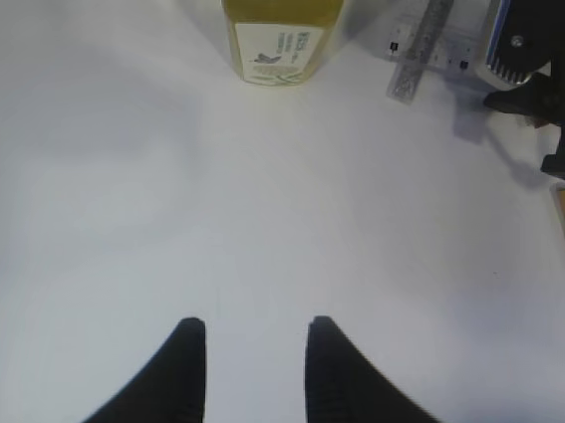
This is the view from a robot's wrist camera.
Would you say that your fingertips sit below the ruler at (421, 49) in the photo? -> yes
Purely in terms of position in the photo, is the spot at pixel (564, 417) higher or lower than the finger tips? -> lower
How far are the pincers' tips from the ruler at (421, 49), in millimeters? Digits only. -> 305
